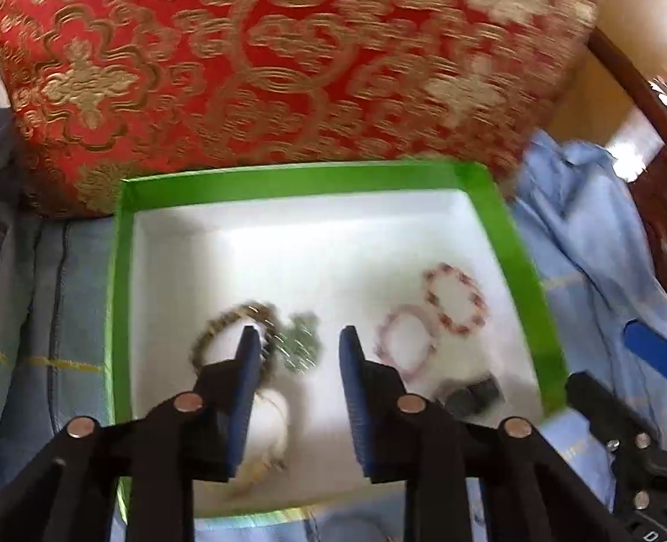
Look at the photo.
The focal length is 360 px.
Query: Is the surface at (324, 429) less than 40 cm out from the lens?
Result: yes
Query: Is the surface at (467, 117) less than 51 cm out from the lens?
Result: yes
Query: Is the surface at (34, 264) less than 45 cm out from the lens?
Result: yes
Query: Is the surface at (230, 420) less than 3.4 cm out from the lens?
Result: no
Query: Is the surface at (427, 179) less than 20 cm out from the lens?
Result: no
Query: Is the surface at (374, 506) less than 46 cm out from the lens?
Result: yes
